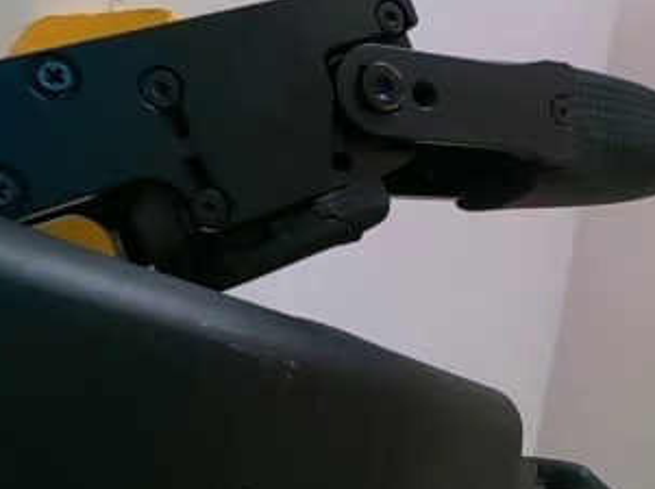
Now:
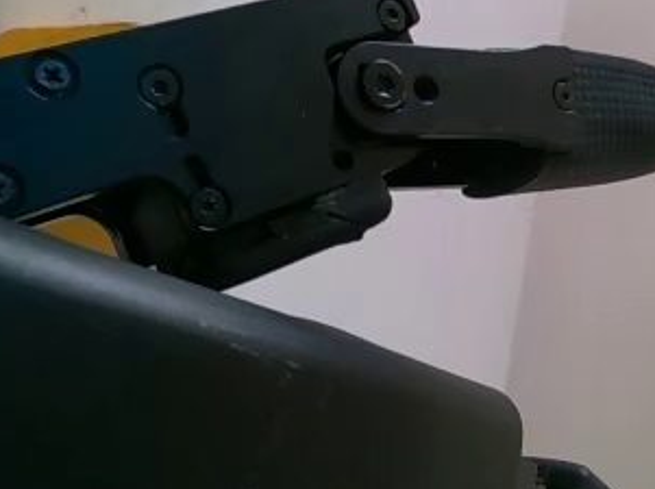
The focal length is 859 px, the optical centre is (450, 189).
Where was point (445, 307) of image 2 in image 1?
[485, 311]
